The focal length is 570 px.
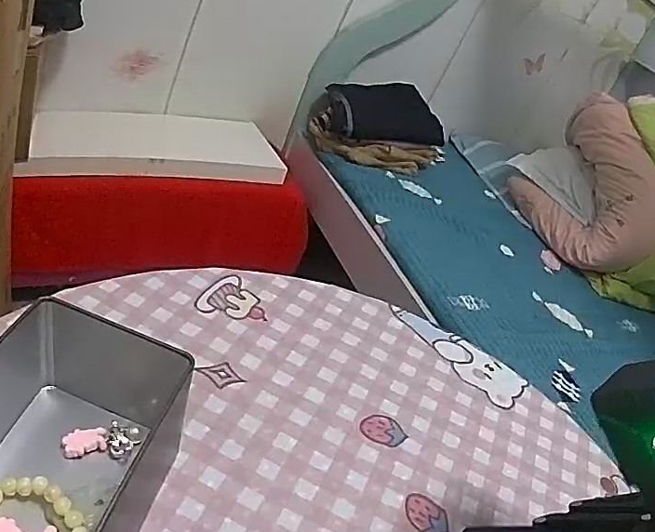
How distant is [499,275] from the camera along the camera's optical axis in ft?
4.24

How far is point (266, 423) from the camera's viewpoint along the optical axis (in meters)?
0.34

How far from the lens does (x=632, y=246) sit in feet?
4.57

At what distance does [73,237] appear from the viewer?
1.27m

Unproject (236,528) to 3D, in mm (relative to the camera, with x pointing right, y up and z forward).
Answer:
(-50, -133, 274)

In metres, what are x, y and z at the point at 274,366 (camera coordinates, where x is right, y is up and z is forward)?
(-0.037, -0.068, 0.386)

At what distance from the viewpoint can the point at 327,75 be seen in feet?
5.39

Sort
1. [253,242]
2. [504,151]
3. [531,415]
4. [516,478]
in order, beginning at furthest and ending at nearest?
[504,151] → [253,242] → [531,415] → [516,478]

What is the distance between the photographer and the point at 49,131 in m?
1.30

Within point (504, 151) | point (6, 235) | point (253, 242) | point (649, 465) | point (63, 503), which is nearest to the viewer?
point (649, 465)

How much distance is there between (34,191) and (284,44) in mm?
788

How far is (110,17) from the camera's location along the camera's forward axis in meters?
1.33

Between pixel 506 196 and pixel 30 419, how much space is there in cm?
166.7

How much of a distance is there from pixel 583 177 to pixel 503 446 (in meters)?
1.39

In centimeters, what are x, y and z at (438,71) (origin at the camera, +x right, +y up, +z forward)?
(33.3, 64.5, 177.2)

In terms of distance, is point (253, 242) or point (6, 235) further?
point (253, 242)

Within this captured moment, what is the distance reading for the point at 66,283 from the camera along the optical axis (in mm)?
1338

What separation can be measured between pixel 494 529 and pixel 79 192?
46.56 inches

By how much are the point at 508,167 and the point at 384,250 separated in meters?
0.70

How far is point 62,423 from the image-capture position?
0.29 meters

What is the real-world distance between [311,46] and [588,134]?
838mm

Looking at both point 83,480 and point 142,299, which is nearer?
point 83,480

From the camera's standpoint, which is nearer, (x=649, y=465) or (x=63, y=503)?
(x=649, y=465)
